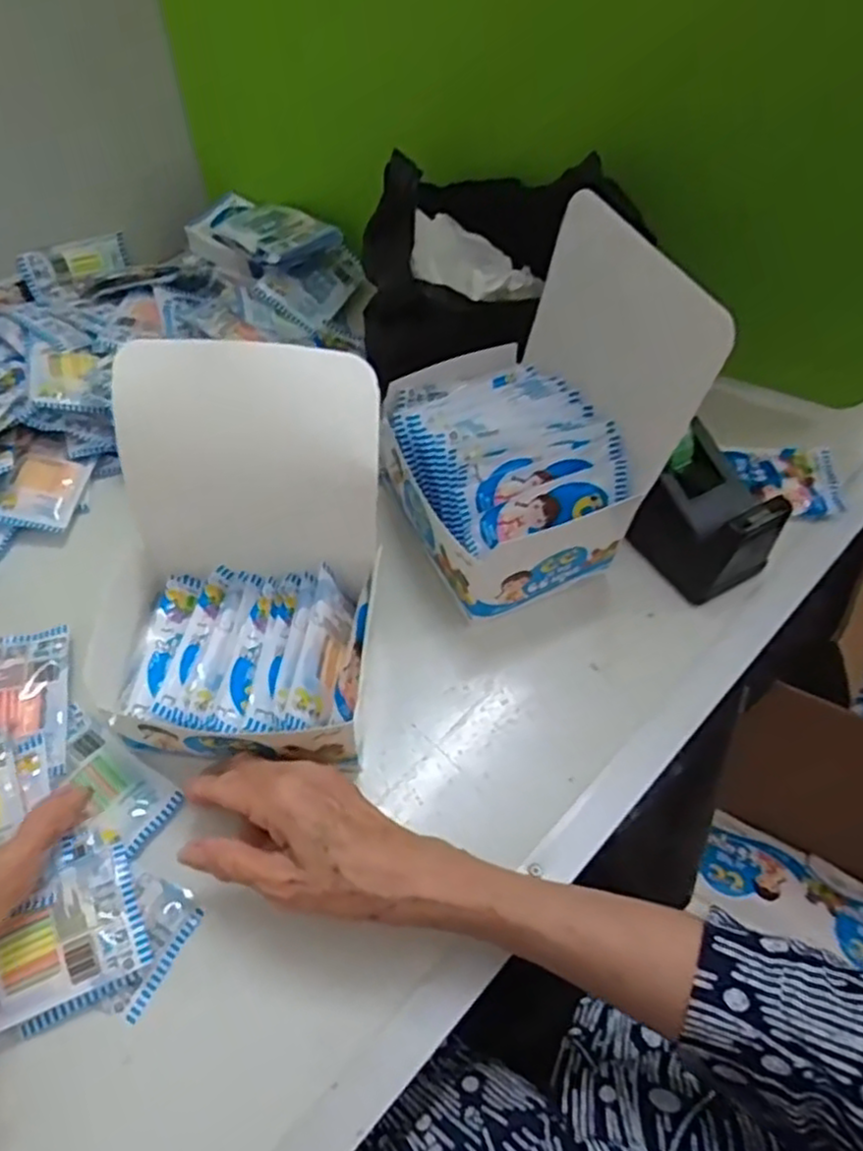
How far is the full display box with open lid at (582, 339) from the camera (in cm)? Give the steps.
Edges: (703, 290), (436, 568)
Real size ≈ 23.5 cm
Size in pixels = √((703 − 436)² + (568 − 290)²) = 385 px
Focal length ≈ 720 px
Distance = focal length × real size ÷ size in pixels = 720 × 23.5 ÷ 385 = 43.9 cm
